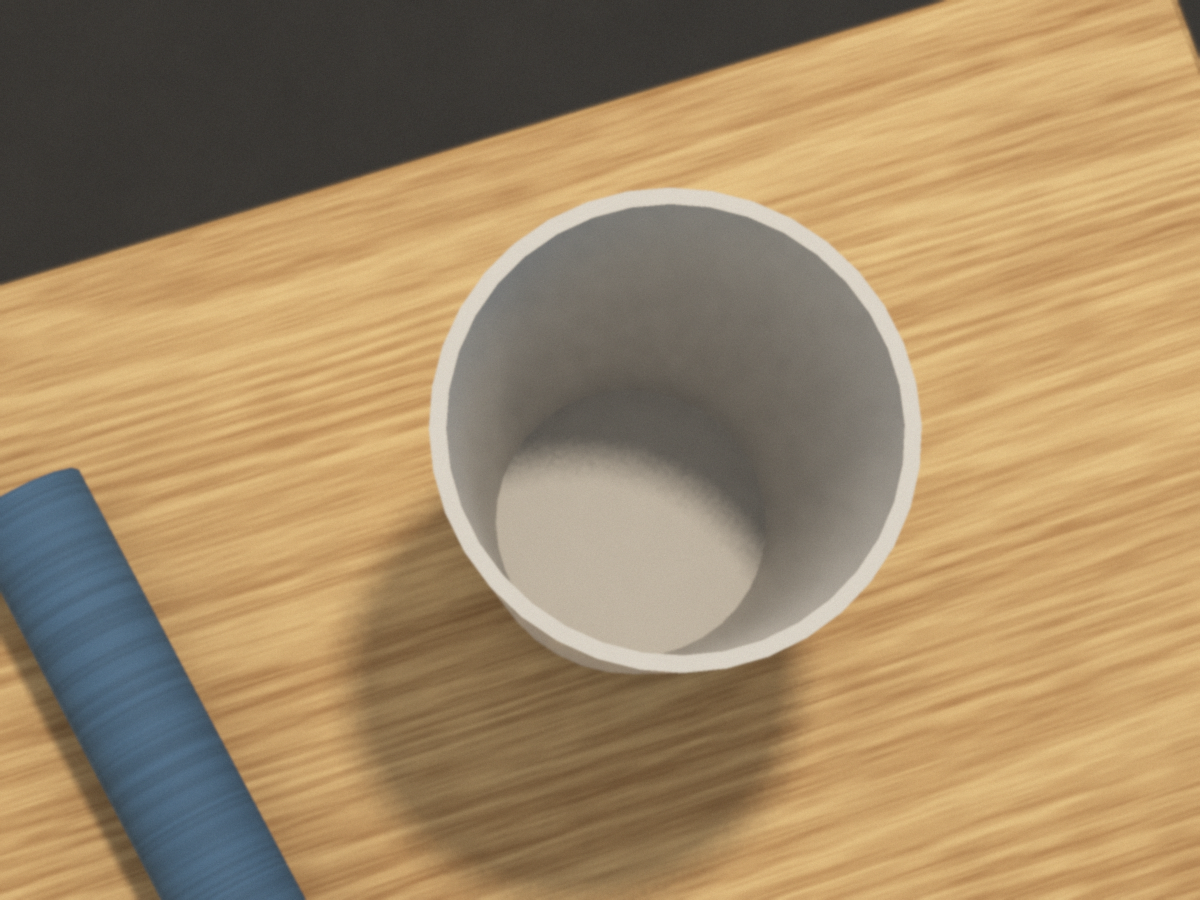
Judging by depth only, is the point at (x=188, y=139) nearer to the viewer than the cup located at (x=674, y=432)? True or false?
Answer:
false
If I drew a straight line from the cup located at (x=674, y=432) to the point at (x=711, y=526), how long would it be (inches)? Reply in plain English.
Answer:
The real-world distance between the cup located at (x=674, y=432) and the point at (x=711, y=526) is approximately 0.8 inches.
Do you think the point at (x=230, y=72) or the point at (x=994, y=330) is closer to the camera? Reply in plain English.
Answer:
When the point at (x=230, y=72) and the point at (x=994, y=330) are compared by distance to the camera, the closer is the point at (x=994, y=330).
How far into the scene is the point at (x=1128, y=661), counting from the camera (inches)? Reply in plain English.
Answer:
The point at (x=1128, y=661) lies at roughly 28.7 inches from the camera.
